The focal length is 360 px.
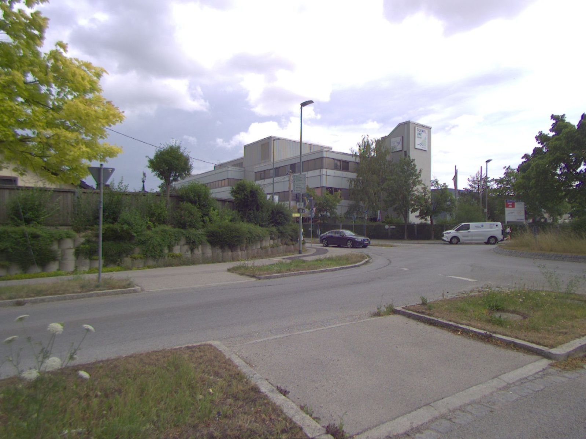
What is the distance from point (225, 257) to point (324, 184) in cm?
3985

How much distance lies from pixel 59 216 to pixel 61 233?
2.50m

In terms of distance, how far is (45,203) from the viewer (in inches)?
596

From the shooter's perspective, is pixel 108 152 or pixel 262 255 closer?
pixel 108 152

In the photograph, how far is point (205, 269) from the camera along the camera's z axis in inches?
488

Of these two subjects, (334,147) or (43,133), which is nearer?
(43,133)

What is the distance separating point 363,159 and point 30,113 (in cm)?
4677

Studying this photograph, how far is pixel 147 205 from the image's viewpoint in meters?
16.8

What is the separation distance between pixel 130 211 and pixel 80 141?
24.9 feet

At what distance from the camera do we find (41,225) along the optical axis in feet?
45.1

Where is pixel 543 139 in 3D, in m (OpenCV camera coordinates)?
(15.69, -4.78, 22.21)

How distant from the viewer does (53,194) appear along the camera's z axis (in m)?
15.4

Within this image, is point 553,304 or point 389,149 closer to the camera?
point 553,304

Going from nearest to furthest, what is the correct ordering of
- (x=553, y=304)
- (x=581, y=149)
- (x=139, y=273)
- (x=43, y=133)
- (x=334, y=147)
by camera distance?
(x=553, y=304) < (x=43, y=133) < (x=139, y=273) < (x=581, y=149) < (x=334, y=147)

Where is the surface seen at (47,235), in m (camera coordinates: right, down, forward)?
(-8.89, 0.55, 13.32)

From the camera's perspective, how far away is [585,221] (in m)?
18.6

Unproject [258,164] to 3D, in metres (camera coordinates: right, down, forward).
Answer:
(-6.73, -10.16, 69.89)

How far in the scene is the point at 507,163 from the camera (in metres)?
43.8

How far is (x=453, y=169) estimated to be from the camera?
136 ft

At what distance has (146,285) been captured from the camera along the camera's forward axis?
347 inches

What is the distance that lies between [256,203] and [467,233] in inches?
801

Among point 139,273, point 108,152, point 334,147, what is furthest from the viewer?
point 334,147

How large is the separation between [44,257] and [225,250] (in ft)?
22.6
